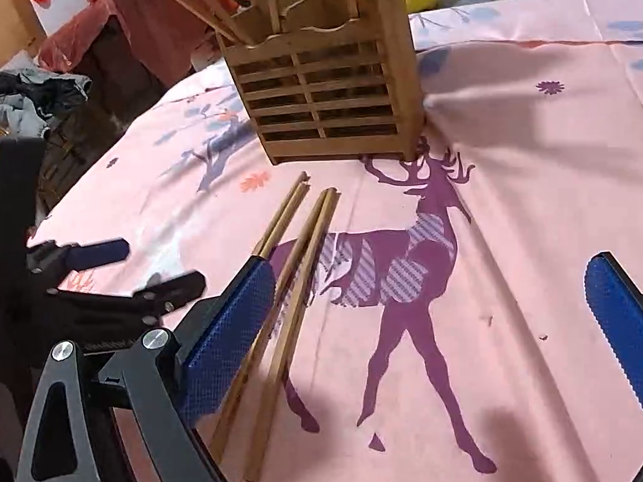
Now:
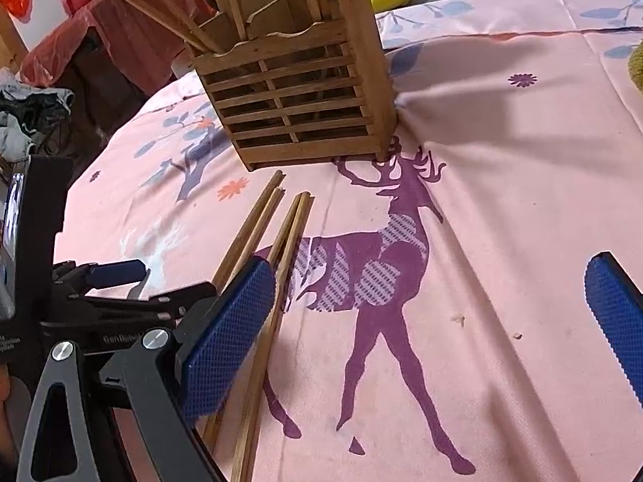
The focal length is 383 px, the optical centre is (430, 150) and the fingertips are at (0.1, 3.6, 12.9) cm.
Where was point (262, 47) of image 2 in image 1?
[295, 41]
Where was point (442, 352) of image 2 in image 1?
[467, 351]
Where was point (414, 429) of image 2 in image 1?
[437, 427]
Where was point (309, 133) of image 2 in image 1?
[337, 129]
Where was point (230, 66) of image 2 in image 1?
[261, 59]
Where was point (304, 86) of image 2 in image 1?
[335, 82]
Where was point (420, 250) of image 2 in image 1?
[448, 249]
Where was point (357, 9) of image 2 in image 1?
[393, 8]
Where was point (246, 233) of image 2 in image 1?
[270, 226]
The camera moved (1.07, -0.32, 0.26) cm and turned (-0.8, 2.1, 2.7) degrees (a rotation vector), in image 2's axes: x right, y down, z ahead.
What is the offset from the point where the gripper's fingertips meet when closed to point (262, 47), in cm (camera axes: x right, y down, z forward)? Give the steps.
Match in image 1: (295, 41)
Lens distortion: too large to triangulate
Depth: about 25.1 cm
Right of the camera: about -12.2 cm
Down from the camera: about -7.4 cm
Offset = (right, down, depth) - fingertips = (-12.2, -7.4, 25.1) - (0.1, 3.6, 12.9) = (-12.3, -11.0, 12.2) cm
Between the fingers? no
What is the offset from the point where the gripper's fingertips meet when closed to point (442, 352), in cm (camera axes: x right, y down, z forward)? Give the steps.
Match in image 1: (467, 351)
Lens distortion: too large to triangulate
Depth: about 16.7 cm
Right of the camera: about 0.5 cm
Down from the camera: about 9.8 cm
Offset = (right, down, depth) - fingertips = (0.5, 9.8, 16.7) - (0.1, 3.6, 12.9) = (0.4, 6.2, 3.8) cm
Between the fingers? no
